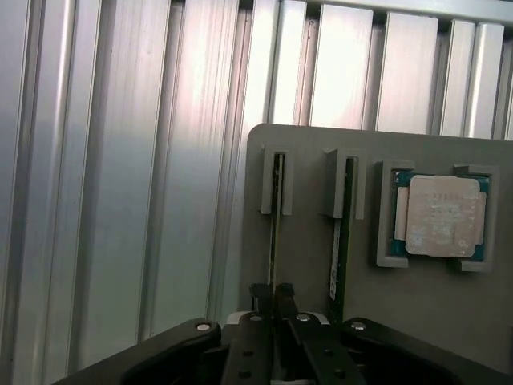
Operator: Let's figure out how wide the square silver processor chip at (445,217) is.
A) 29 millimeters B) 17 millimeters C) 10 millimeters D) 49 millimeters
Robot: D)
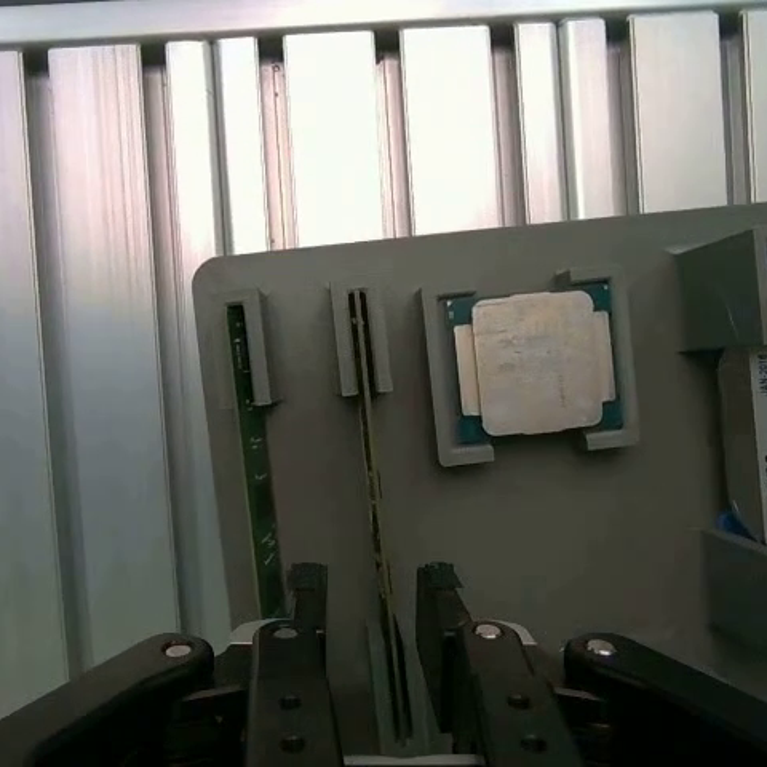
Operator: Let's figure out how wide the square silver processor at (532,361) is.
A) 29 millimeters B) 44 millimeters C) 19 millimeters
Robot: B)
